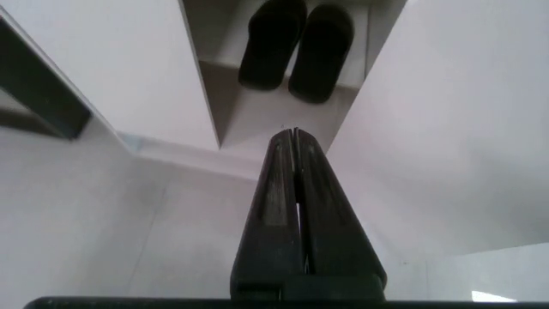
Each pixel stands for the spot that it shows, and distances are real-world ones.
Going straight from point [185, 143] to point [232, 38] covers 30 centimeters.
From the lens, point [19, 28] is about 47 centimeters away.
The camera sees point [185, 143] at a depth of 68 centimeters.
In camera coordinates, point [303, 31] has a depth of 44 centimeters.
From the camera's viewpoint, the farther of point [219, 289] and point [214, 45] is point [219, 289].
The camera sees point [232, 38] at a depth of 49 centimeters.
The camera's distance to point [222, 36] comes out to 49 centimeters.
